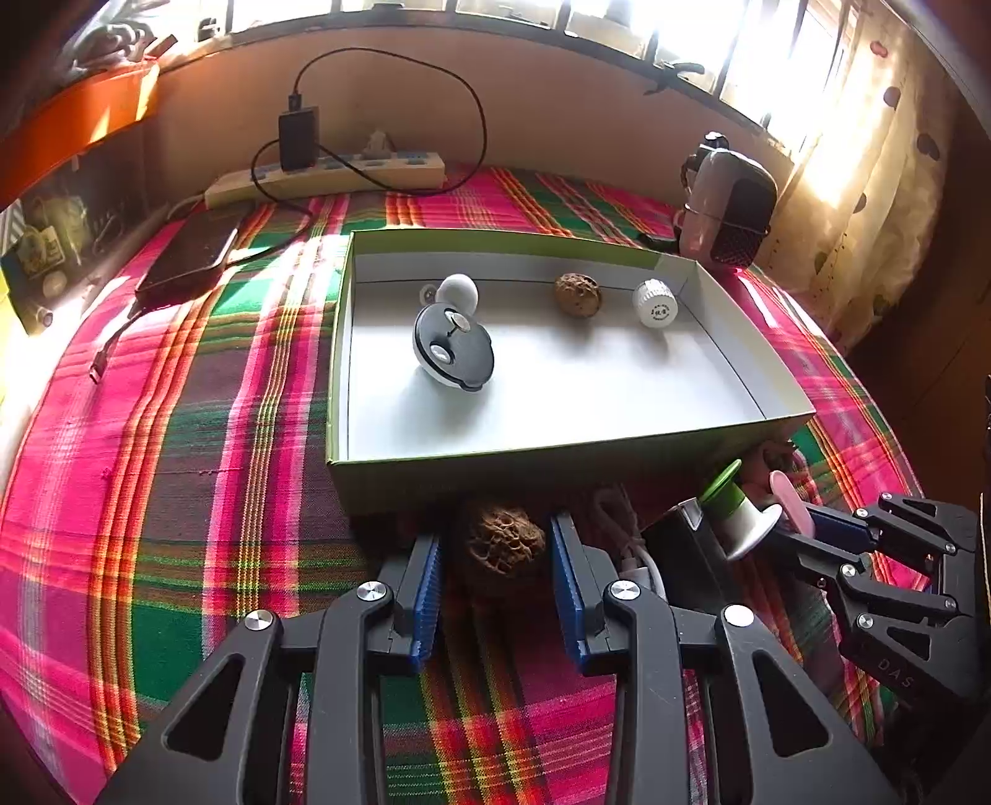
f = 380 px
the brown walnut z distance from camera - 4.1 in
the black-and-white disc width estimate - 1.6 in
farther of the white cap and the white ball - The white cap
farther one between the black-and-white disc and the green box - The black-and-white disc
